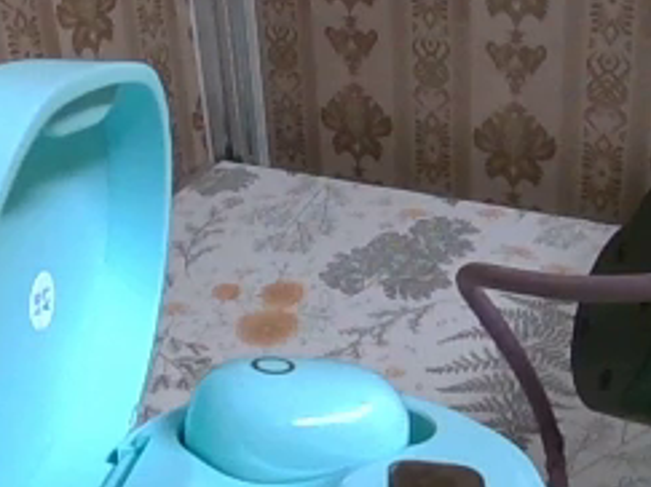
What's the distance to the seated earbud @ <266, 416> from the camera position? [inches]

3.6 inches

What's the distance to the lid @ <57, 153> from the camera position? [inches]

3.6 inches

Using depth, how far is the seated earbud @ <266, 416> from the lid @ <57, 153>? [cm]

2.9 centimeters

